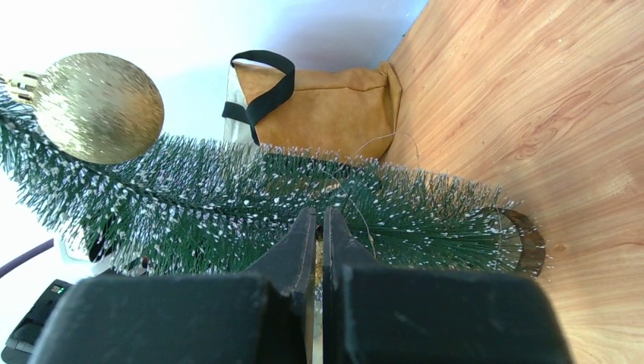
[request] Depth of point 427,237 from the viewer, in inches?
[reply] 8.9 inches
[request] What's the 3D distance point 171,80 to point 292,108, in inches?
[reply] 15.8 inches
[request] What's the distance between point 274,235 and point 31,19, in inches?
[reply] 30.8 inches
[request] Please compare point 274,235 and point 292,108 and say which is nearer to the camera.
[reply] Point 274,235
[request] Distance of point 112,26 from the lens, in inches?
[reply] 25.2 inches
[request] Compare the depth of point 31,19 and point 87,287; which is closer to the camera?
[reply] Point 87,287
